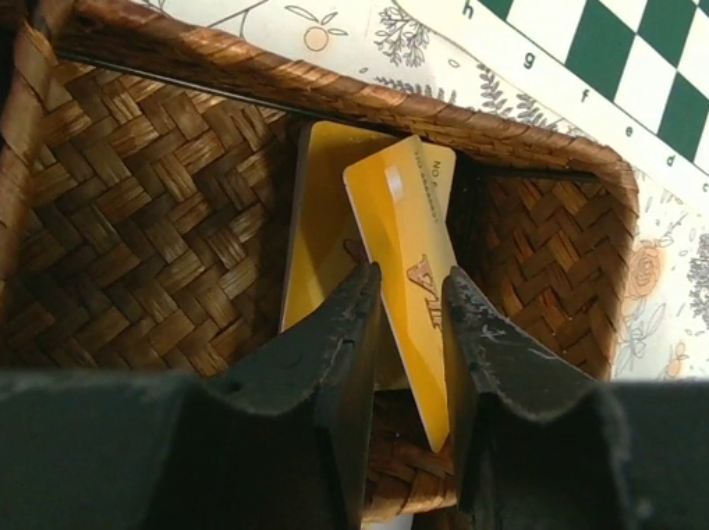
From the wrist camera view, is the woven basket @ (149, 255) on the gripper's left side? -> Yep.
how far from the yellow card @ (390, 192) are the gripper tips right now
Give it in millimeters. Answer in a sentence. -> Distance from the claw tips to the yellow card @ (390, 192) is estimated at 33 mm.
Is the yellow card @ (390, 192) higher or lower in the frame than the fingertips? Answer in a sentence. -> In the frame, the yellow card @ (390, 192) appears higher than the fingertips.
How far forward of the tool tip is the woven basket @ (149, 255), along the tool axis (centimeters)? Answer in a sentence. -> The approach-axis offset between the TCP and the woven basket @ (149, 255) is 1.8 cm.
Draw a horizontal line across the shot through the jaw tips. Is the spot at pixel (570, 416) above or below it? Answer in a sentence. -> In the shot, the spot at pixel (570, 416) is below the jaw tips.
